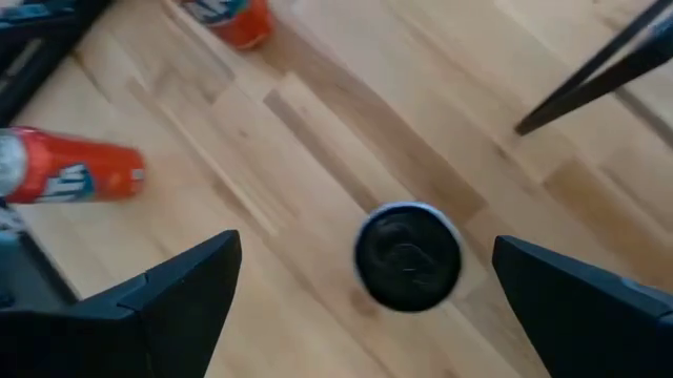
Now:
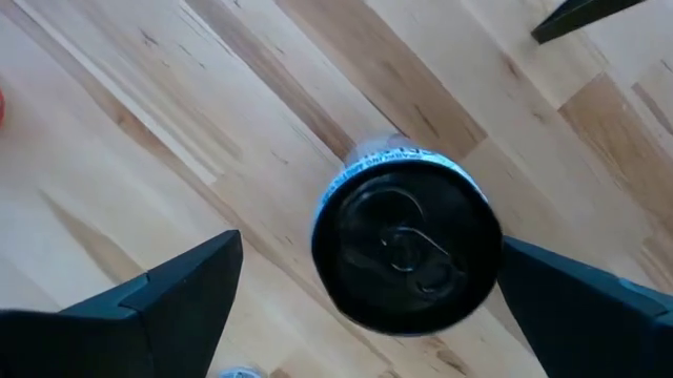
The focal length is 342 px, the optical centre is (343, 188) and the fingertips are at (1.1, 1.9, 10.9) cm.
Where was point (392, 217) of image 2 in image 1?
[399, 240]
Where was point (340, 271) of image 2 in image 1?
[369, 273]
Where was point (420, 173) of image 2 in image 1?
[417, 215]
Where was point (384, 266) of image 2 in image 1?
[394, 267]
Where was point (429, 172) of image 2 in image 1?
[423, 215]
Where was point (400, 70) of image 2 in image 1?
[419, 158]
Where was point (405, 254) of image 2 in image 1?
[406, 260]
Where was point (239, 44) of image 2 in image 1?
[304, 137]
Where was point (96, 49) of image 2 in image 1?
[207, 141]
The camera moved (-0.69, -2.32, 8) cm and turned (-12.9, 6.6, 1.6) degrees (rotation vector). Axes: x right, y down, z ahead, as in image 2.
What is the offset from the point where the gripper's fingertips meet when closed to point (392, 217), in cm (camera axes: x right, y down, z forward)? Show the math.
In image 1: (399, 240)
Lens distortion: small
With the camera's turn undone = (399, 240) rotated by (12.9, -6.6, -1.6) degrees = (359, 161)
Shift in y = 161 - 217 = -56 px
Pixels from centre = 161 - 188 = -27 px
Depth = (focal length * move down - pixels from centre * move ahead) / shift = (342 * (-2.32) - (-27) * 8) / (-56) = (-793.44 - (-216)) / (-56) = -577.44 / (-56) = 10.3 cm
Right of the camera = (x - centre x) * depth / focal length = (392 - 343) * 10.3 / 342 = 1.5 cm
Down from the camera = (y - centre y) * depth / focal length = (217 - 188) * 10.3 / 342 = 0.9 cm
Offset = (right, down, depth) - fingertips = (1.5, 0.9, 10.3) - (1.1, 1.9, 10.9) = (0.4, -1.0, -0.6) cm
If I closed now, would that point be between the fingertips? maybe
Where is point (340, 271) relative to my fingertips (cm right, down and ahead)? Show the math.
In image 1: (369, 273)
Lens distortion: small
With the camera's turn undone = (369, 273) rotated by (12.9, -6.6, -1.6) degrees = (330, 194)
Shift in y = 194 - 271 = -77 px
Pixels from centre = 194 - 188 = 6 px
Depth = (focal length * move down - pixels from centre * move ahead) / shift = (342 * (-2.32) - 6 * 8) / (-77) = (-793.44 - 48) / (-77) = -841.44 / (-77) = 10.9 cm
Right of the camera = (x - centre x) * depth / focal length = (340 - 343) * 10.9 / 342 = -0.1 cm
Down from the camera = (y - centre y) * depth / focal length = (271 - 188) * 10.9 / 342 = 2.6 cm
Offset = (right, down, depth) - fingertips = (-0.1, 2.6, 10.9) - (1.1, 1.9, 10.9) = (-1.2, 0.7, 0.0) cm
If I closed now, would that point be between the fingertips? yes
